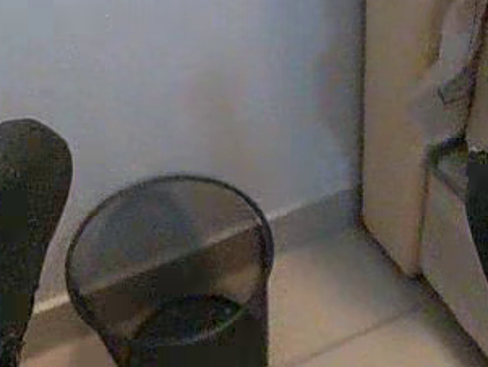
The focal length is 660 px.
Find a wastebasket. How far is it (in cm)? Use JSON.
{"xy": [174, 297], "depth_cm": 97.8}
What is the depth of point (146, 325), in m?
0.957
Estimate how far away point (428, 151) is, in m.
0.808
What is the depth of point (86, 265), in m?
0.904
